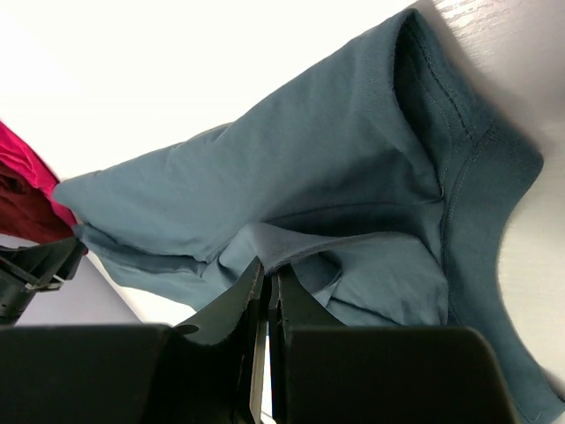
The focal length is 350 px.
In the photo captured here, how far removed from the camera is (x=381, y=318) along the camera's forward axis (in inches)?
9.12

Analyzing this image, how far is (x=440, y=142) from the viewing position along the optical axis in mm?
142

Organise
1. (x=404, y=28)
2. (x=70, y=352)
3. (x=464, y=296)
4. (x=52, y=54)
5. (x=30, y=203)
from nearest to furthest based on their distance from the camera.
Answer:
(x=70, y=352) < (x=404, y=28) < (x=464, y=296) < (x=52, y=54) < (x=30, y=203)

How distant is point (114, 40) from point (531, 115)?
0.249 m

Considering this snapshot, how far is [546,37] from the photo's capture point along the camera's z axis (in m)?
0.106

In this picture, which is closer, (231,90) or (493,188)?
(493,188)

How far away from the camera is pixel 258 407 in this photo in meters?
0.081

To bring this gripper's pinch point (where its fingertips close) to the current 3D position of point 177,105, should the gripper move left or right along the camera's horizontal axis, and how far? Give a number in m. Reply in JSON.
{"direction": "left", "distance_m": 0.069}

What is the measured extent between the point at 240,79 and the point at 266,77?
0.061 feet

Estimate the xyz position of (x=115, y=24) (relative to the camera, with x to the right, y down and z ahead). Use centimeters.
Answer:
(-11.0, -12.4, 22.5)

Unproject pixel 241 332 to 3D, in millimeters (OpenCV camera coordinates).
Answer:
(-9, 24, 71)

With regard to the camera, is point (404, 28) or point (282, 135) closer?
point (404, 28)

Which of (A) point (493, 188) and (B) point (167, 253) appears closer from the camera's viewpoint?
(A) point (493, 188)

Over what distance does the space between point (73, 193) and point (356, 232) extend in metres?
0.472

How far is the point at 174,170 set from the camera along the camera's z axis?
285 millimetres

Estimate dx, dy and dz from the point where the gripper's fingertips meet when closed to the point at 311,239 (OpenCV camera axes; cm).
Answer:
(1.7, -0.8, 1.1)

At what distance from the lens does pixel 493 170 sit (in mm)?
134

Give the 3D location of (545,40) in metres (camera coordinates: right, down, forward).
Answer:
(0.080, -0.054, 0.107)

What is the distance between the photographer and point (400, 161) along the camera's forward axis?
0.158m

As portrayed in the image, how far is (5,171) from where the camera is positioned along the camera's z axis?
22.68 inches

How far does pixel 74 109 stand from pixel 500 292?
0.386 metres

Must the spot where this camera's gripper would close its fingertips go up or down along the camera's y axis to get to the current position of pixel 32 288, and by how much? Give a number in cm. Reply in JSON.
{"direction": "down", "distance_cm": 9.2}

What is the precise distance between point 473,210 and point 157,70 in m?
0.208

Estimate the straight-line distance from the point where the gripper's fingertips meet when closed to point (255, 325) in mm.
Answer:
70

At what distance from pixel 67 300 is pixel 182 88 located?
2.557ft

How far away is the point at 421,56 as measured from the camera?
0.129 meters

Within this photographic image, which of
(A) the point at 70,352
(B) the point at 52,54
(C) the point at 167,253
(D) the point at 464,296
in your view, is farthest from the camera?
(C) the point at 167,253
